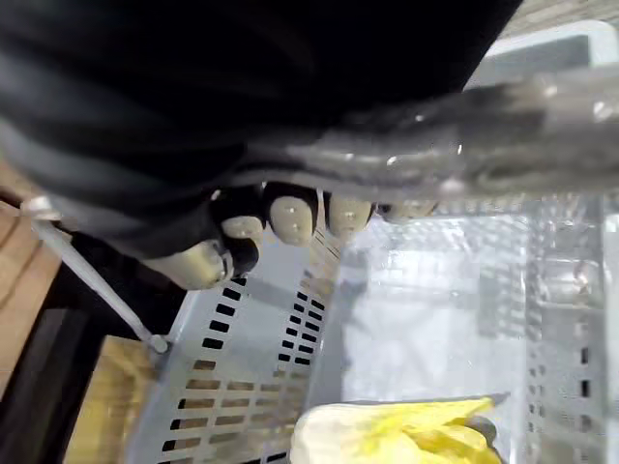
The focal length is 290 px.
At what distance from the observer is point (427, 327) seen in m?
0.317

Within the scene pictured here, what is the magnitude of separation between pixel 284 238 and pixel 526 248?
30.0cm

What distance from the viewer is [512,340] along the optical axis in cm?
27.3

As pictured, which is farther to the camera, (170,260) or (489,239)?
(489,239)

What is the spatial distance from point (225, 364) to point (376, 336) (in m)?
0.176

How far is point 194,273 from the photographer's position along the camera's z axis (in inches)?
3.57

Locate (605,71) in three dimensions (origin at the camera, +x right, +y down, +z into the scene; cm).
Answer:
(5.5, -3.1, 5.0)

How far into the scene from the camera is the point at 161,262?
83mm

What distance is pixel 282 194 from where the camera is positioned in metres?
0.087

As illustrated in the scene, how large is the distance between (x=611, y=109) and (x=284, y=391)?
327 millimetres

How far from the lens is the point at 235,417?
255 millimetres

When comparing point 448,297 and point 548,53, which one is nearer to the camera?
point 548,53

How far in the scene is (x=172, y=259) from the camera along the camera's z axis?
0.082 m

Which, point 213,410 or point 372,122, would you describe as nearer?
point 372,122

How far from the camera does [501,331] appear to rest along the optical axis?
281 mm

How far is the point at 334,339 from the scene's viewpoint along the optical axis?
361 mm

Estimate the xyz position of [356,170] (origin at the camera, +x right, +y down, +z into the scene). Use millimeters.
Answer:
(12, -16, 64)

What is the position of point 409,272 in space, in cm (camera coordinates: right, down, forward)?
(12.9, 3.5, 34.8)

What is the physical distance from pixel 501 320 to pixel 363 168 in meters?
0.301

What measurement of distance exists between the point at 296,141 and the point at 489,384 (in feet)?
1.007

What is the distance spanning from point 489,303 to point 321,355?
19.5 cm

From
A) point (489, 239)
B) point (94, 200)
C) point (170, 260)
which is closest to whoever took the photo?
point (94, 200)

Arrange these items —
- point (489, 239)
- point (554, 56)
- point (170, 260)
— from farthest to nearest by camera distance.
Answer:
point (489, 239)
point (554, 56)
point (170, 260)
